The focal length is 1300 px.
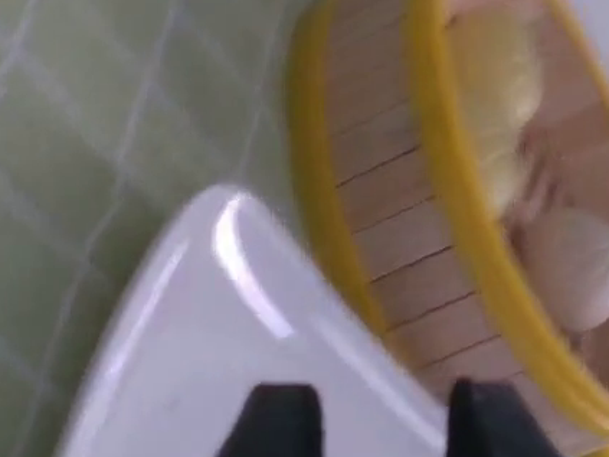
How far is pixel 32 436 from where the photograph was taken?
1.129 feet

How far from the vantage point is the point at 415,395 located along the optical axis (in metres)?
0.464

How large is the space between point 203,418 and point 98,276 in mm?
52

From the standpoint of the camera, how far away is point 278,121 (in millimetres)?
513

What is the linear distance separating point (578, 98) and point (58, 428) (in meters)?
0.356

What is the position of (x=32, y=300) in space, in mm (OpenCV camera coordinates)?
(-75, 20, 362)

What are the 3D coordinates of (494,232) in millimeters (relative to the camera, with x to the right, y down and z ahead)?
(66, 1, 451)

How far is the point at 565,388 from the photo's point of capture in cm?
47.0

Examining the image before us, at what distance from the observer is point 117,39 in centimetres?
44.1

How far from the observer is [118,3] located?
0.451 meters

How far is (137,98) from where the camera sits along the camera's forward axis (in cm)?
43.8

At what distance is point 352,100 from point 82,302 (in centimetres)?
15.1

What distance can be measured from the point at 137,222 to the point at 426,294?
0.360 feet

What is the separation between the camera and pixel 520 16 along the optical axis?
1.938 ft

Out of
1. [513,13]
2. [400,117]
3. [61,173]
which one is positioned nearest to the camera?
[61,173]

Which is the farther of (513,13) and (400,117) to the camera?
(513,13)

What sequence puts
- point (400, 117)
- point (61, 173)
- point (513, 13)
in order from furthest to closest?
point (513, 13) → point (400, 117) → point (61, 173)

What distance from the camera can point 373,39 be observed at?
0.487 m

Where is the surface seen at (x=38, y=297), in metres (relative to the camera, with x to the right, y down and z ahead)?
(-0.073, 0.019, 0.363)

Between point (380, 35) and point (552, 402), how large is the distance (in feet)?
0.490

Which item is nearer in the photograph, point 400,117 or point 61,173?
point 61,173

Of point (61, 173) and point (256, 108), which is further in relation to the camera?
point (256, 108)
